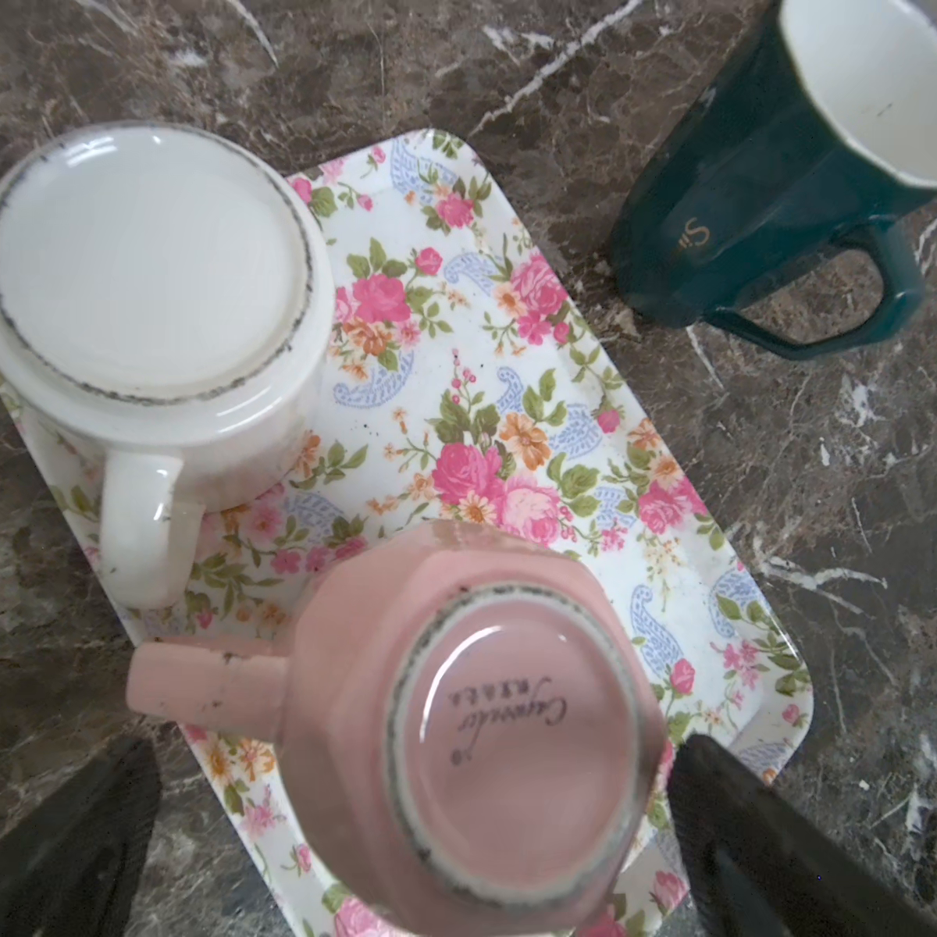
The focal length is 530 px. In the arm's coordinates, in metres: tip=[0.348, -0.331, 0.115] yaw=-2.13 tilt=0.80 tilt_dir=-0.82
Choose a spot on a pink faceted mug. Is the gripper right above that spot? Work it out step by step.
Pink faceted mug: pixel (447, 697)
Where the gripper would land: (408, 773)
Error right in the picture ≈ 0.001 m
Error up in the picture ≈ 0.014 m
Picture right, in the arm's axes = (cos(yaw), sin(yaw)) = (cos(-2.13), sin(-2.13)) = (-0.531, -0.848)
Picture up, in the arm's axes = (-sin(yaw), cos(yaw)) = (0.848, -0.531)
Move = error right × picture right + error up × picture up = 0.001 × (-0.531, -0.848) + 0.014 × (0.848, -0.531) = (0.011, -0.008) m
Target = tip + move = (0.348, -0.331) + (0.011, -0.008) = (0.359, -0.339) m
Distance to move = √(0.011² + (-0.008)²) = 0.014 m
Lined up (within 0.02 m)? 0.014 < 0.02, so yes
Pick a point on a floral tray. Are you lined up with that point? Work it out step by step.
Floral tray: pixel (484, 421)
Where the gripper would land: (408, 773)
Error right in the picture ≈ 0.060 m
Error up in the picture ≈ 0.106 m
Picture right, in the arm's axes = (cos(yaw), sin(yaw)) = (cos(-2.13), sin(-2.13)) = (-0.531, -0.848)
Picture up, in the arm's axes = (-sin(yaw), cos(yaw)) = (0.848, -0.531)
Move = error right × picture right + error up × picture up = 0.060 × (-0.531, -0.848) + 0.106 × (0.848, -0.531) = (0.058, -0.107) m
Target = tip + move = (0.348, -0.331) + (0.058, -0.107) = (0.406, -0.438) m
Distance to move = √(0.058² + (-0.107)²) = 0.122 m
Lined up (within 0.02 m)? 0.122 ≥ 0.02, so no
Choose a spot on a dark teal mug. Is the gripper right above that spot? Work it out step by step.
Dark teal mug: pixel (833, 128)
Where the gripper would land: (408, 773)
Error right in the picture ≈ 0.128 m
Error up in the picture ≈ 0.159 m
Picture right, in the arm's axes = (cos(yaw), sin(yaw)) = (cos(-2.13), sin(-2.13)) = (-0.531, -0.848)
Picture up, in the arm's axes = (-sin(yaw), cos(yaw)) = (0.848, -0.531)
Move = error right × picture right + error up × picture up = 0.128 × (-0.531, -0.848) + 0.159 × (0.848, -0.531) = (0.067, -0.193) m
Target = tip + move = (0.348, -0.331) + (0.067, -0.193) = (0.415, -0.524) m
Distance to move = √(0.067² + (-0.193)²) = 0.204 m
Lined up (within 0.02 m)? 0.204 ≥ 0.02, so no
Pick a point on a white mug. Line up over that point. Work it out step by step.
White mug: pixel (151, 290)
Where the gripper would land: (408, 773)
Error right in the picture ≈ -0.057 m
Error up in the picture ≈ 0.093 m
Picture right, in the arm's axes = (cos(yaw), sin(yaw)) = (cos(-2.13), sin(-2.13)) = (-0.531, -0.848)
Picture up, in the arm's axes = (-sin(yaw), cos(yaw)) = (0.848, -0.531)
Move = error right × picture right + error up × picture up = -0.057 × (-0.531, -0.848) + 0.093 × (0.848, -0.531) = (0.109, -0.001) m
Target = tip + move = (0.348, -0.331) + (0.109, -0.001) = (0.457, -0.332) m
Distance to move = √(0.109² + (-0.001)²) = 0.109 m
Already lined up (within 0.02 m)? 0.109 ≥ 0.02, so no
